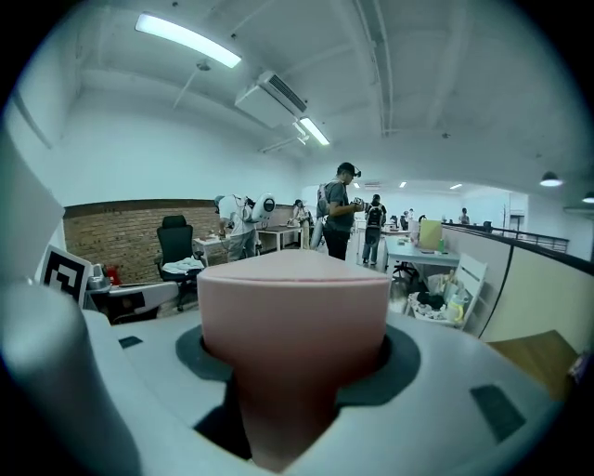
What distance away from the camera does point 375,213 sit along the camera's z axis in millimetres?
2582

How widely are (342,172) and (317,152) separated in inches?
130.28

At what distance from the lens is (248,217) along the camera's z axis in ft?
5.857

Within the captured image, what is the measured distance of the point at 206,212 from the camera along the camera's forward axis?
7.798ft

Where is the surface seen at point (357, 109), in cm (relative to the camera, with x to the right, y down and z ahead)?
(130.0, -271.5, 231.5)

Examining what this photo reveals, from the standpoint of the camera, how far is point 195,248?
78.95 inches

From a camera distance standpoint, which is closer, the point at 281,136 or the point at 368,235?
the point at 368,235

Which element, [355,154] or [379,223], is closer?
[379,223]

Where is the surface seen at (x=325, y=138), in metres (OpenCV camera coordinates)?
(0.619, -2.175, 2.793)

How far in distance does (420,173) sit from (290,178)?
3.933 m

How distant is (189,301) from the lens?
150.3cm

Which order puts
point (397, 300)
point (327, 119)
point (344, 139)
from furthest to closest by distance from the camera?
point (344, 139) > point (327, 119) > point (397, 300)

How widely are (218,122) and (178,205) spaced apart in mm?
1880

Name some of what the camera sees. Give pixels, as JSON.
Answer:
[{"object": "pink folder", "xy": [292, 316]}]

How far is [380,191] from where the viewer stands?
5.197 m

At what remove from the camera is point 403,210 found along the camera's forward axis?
4906mm

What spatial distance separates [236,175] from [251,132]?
120.2 cm

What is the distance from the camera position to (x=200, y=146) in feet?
6.757
